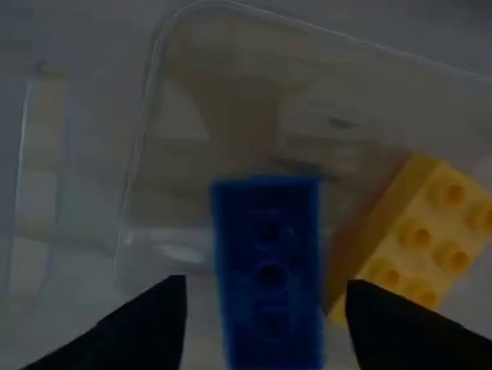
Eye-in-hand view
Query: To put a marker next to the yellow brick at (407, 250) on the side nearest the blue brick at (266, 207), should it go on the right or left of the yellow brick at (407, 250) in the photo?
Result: left
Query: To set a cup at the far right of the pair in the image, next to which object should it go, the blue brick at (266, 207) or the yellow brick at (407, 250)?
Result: the yellow brick
